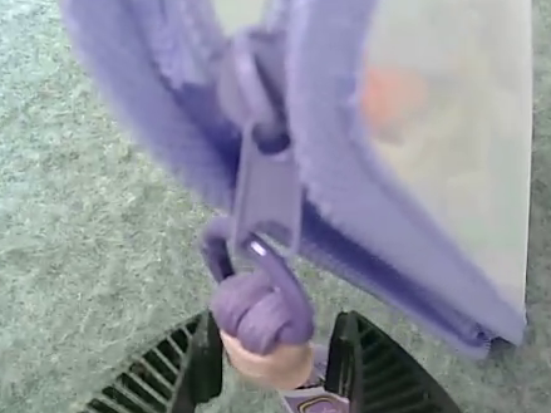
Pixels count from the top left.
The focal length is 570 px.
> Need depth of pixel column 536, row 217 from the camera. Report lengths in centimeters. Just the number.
24.7
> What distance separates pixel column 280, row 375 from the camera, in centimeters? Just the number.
11.9
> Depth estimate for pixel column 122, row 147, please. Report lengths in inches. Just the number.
11.5
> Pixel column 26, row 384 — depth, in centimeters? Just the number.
21.7
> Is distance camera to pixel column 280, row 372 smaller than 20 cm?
Yes.
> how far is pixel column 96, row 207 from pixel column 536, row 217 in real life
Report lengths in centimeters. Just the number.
19.6
